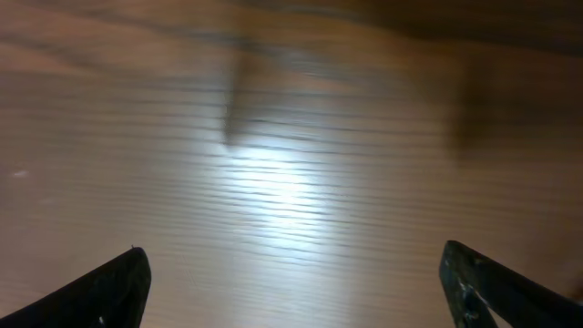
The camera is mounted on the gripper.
lens-to-spot at pixel (97, 238) distance (cm): 16
the spot at pixel (170, 132) camera distance (cm): 13
dist the spot at pixel (284, 240) to the spot at pixel (97, 238) (cm): 11
dist the spot at pixel (170, 132) to the spot at pixel (292, 131) (cm): 5
extra depth of the spot at pixel (284, 240) over the spot at pixel (292, 131) (cm): 3
the spot at pixel (456, 131) camera range (cm): 11
the spot at pixel (475, 102) depth from viewpoint (cm): 11
range to the spot at pixel (385, 40) (cm): 10
